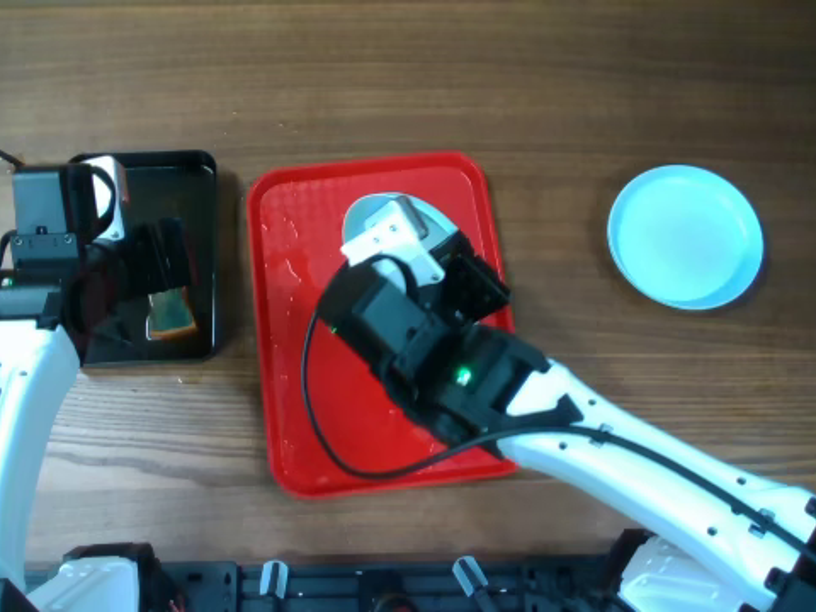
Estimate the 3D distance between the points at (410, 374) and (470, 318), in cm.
10.4
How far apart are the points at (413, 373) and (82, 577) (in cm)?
31.1
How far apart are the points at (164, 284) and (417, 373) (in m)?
0.28
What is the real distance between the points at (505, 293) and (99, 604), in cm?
40.8
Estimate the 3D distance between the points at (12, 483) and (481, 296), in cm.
38.5
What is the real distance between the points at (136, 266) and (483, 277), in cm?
31.4
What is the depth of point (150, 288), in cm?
71.6
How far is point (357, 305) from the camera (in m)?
0.54
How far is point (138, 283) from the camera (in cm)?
71.6
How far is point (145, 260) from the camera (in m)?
0.71
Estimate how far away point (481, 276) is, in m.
0.64
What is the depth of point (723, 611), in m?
0.52
